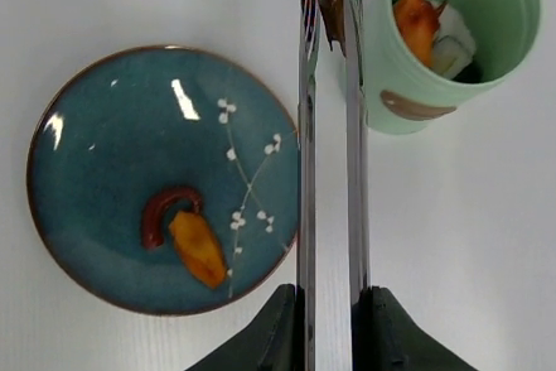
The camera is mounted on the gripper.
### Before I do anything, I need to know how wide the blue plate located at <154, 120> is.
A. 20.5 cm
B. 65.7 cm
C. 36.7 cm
A

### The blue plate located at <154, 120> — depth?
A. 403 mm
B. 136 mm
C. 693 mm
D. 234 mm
A

